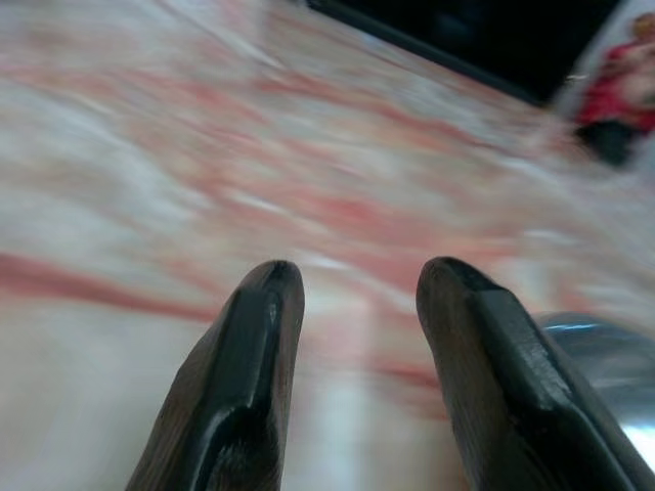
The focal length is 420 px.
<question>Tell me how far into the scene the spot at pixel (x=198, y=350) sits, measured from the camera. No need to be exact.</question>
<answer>approximately 3 in</answer>
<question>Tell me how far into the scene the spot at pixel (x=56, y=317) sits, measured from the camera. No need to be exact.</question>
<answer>approximately 6 in</answer>
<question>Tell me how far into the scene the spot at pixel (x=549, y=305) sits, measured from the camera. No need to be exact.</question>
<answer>approximately 11 in</answer>
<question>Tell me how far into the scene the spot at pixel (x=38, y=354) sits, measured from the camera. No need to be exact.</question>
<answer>approximately 5 in</answer>
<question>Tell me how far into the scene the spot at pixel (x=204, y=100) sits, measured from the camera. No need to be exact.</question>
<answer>approximately 13 in</answer>
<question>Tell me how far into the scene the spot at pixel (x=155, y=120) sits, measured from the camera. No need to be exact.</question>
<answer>approximately 11 in</answer>
